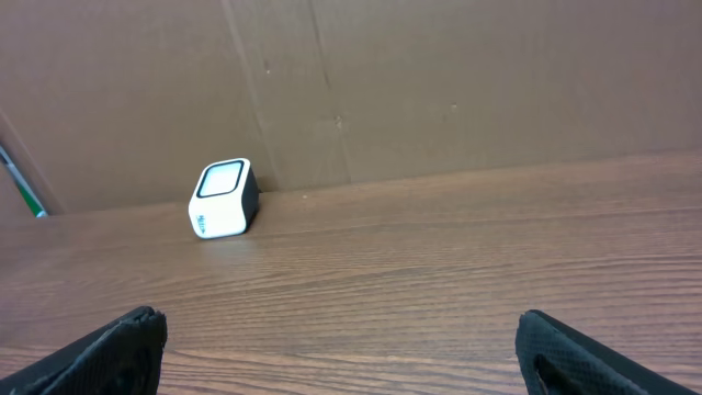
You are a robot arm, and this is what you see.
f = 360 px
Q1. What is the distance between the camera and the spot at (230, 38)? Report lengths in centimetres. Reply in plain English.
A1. Looking through the camera, the spot at (230, 38) is about 59.0 cm away.

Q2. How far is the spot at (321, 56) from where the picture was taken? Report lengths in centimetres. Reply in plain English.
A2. From the viewpoint of this photo, the spot at (321, 56) is 57.5 cm away.

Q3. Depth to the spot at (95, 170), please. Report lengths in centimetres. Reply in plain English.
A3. The spot at (95, 170) appears at a camera distance of 80.6 cm.

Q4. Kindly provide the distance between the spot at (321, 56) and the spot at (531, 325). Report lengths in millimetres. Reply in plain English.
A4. The spot at (321, 56) and the spot at (531, 325) are 557 mm apart.

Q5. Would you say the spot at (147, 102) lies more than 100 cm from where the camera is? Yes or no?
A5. No

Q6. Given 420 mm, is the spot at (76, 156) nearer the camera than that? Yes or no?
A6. No

